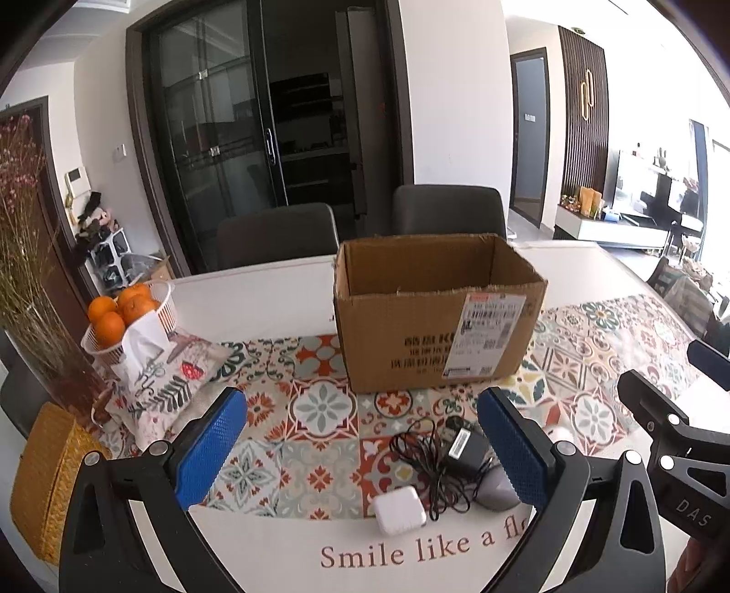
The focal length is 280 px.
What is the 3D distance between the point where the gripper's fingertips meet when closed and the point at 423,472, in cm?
18.6

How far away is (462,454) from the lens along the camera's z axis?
0.812 ft

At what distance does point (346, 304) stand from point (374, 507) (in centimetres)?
20.1

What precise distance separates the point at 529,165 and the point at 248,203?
3520mm

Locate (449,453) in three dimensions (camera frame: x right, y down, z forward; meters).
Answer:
(0.089, 0.145, 0.250)

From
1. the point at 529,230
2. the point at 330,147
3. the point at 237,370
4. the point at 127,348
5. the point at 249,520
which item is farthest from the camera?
the point at 330,147

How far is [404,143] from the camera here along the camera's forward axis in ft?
4.02

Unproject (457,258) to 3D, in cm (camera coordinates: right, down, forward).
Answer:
(14.1, -7.7, 39.3)

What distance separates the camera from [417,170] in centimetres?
132.0

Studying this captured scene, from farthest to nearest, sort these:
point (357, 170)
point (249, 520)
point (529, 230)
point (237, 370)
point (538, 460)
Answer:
point (529, 230)
point (357, 170)
point (237, 370)
point (249, 520)
point (538, 460)

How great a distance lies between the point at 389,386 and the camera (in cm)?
34.6

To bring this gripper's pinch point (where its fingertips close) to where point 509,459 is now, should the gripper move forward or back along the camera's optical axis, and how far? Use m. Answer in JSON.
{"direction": "back", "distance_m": 0.055}

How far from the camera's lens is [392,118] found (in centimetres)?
123.1

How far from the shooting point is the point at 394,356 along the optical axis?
0.31m

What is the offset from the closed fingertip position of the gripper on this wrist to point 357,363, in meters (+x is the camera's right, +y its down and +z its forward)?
(-0.005, 0.027, 0.188)

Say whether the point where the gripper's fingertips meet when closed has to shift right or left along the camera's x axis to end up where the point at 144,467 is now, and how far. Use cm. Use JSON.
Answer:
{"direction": "left", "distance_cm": 6.1}

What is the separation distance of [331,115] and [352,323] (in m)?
3.32

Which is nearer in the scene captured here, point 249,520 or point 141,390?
point 249,520

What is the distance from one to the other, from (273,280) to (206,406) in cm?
34.4

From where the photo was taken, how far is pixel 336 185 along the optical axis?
3.11 meters

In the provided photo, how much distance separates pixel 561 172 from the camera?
1974 millimetres

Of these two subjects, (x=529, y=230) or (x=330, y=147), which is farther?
(x=330, y=147)

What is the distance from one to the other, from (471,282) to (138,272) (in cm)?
185.7

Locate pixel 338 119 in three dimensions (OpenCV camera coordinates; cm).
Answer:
(-26.9, -221.7, 270.7)

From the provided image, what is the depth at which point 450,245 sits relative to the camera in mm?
381

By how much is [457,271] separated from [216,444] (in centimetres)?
39.5

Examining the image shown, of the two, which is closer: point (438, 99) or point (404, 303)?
point (404, 303)
